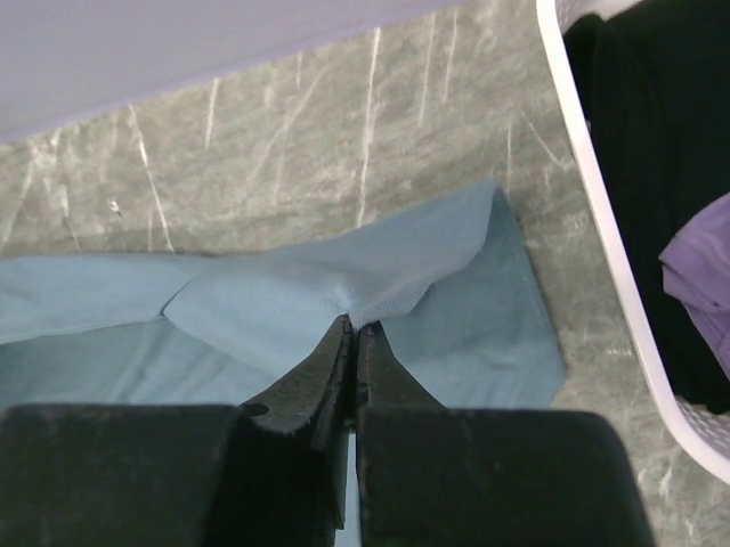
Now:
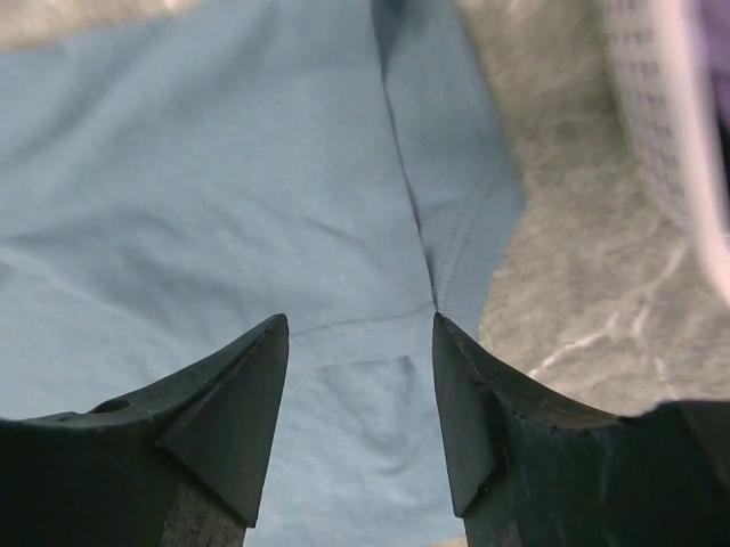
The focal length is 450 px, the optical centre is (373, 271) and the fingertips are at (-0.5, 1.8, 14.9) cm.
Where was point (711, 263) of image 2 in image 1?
[667, 423]
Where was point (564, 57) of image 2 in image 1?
[591, 282]
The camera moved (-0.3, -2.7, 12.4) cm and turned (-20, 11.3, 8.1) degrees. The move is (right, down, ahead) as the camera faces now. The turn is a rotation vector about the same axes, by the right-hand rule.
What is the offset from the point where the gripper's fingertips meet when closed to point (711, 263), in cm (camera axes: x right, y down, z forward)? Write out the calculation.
Same point in image 1: (667, 423)
Lens distortion: small
Without the rotation = (667, 423) rotated by (20, -11.3, -8.1) degrees = (551, 223)
Shift in x = 551 − 711 = -160 px
Pixels from centre = 551 − 373 = 178 px
Depth = (focal length × move right − pixels from centre × move ahead) ÷ shift = (450 × (-0.3) − 178 × 12.4) ÷ (-160) = (-135 − 2207.2) ÷ (-160) = -2342.2 ÷ (-160) = 14.6 cm
Right of the camera = (x − centre x) × depth ÷ focal length = (711 − 373) × 14.6 ÷ 450 = 11.0 cm
Down from the camera = (y − centre y) × depth ÷ focal length = (263 − 271) × 14.6 ÷ 450 = -0.3 cm
From the fingertips = (right, down, depth) − fingertips = (11.0, -0.3, 14.6) − (-0.5, 1.8, 14.9) = (11.5, -2.1, -0.3) cm
Between the fingers? no
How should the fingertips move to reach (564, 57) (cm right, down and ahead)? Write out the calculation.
Same point in image 1: (591, 282)
Lens distortion: small
Without the rotation = (591, 282) rotated by (20, -11.3, -8.1) degrees = (488, 100)
Shift in x = 488 − 564 = -76 px
Pixels from centre = 488 − 373 = 115 px
Depth = (focal length × move right − pixels from centre × move ahead) ÷ shift = (450 × (-0.3) − 115 × 12.4) ÷ (-76) = (-135 − 1426) ÷ (-76) = -1561 ÷ (-76) = 20.5 cm
Right of the camera ≈ 8.8 cm
Down from the camera ≈ -9.9 cm
From the fingertips = (right, down, depth) − fingertips = (8.8, -9.9, 20.5) − (-0.5, 1.8, 14.9) = (9.3, -11.7, 5.6) cm
Between the fingers? no
